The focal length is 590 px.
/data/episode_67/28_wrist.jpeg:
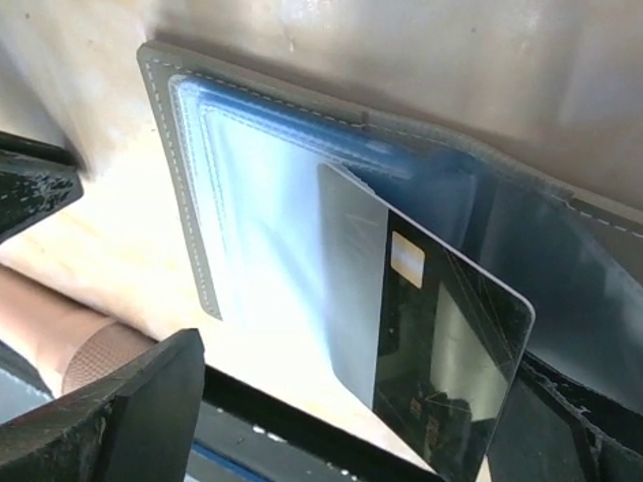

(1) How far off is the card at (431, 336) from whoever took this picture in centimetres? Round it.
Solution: Around 13 centimetres.
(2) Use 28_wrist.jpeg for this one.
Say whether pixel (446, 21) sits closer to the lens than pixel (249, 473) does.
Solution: yep
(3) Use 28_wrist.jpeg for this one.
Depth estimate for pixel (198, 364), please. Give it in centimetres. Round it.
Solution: 14 centimetres from the camera.
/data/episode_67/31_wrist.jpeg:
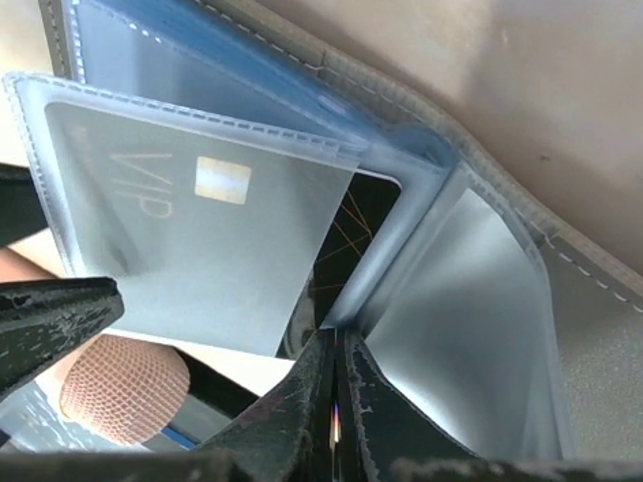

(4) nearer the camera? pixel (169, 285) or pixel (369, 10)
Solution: I'd say pixel (369, 10).
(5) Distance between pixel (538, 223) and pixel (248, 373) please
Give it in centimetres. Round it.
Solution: Roughly 14 centimetres in a straight line.
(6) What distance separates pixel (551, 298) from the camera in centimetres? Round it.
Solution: I'd say 9 centimetres.
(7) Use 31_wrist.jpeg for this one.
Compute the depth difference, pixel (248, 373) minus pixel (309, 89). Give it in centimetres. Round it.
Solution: Depth difference is 12 centimetres.
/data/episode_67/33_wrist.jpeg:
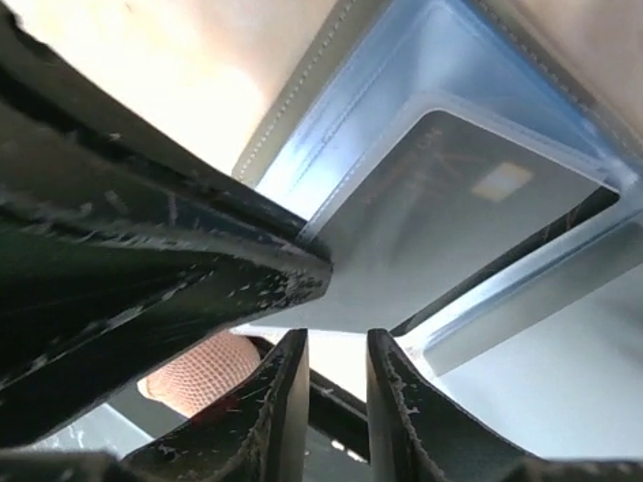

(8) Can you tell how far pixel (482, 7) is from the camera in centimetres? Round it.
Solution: I'd say 13 centimetres.
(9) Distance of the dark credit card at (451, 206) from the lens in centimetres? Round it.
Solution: Approximately 15 centimetres.
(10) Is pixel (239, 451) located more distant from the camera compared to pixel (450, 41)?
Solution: nope
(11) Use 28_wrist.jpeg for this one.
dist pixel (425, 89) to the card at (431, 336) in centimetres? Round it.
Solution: roughly 5 centimetres
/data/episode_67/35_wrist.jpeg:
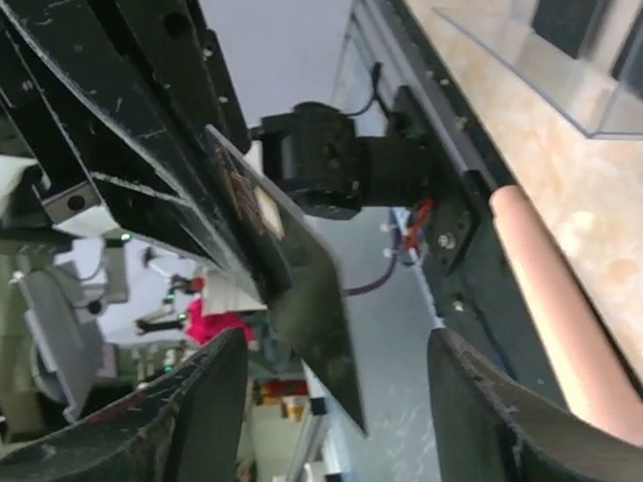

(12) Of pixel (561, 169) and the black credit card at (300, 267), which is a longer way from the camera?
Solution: Pixel (561, 169) is farther.
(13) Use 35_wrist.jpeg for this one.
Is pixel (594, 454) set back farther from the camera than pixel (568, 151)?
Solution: nope
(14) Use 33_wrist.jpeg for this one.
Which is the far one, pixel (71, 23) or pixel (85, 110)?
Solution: The farther one is pixel (71, 23).
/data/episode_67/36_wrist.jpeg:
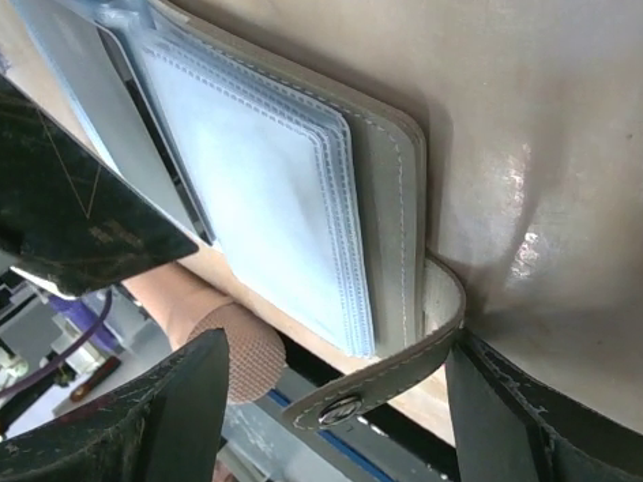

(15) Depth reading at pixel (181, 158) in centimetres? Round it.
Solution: It's 17 centimetres away.
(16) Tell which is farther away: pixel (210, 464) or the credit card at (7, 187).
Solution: The credit card at (7, 187) is the more distant one.
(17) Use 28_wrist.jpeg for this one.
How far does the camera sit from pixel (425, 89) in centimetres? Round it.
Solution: Around 11 centimetres.
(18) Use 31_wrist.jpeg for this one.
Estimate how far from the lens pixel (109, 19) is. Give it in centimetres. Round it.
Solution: Somewhere near 10 centimetres.
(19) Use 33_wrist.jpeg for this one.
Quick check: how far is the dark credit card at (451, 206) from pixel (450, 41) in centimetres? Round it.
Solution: roughly 4 centimetres
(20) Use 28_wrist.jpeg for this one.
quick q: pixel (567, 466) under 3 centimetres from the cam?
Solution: nope
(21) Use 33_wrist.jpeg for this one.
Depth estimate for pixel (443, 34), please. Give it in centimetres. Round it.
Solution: 14 centimetres.
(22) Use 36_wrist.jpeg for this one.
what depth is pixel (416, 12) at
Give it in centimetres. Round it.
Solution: The camera is 9 centimetres from pixel (416, 12).
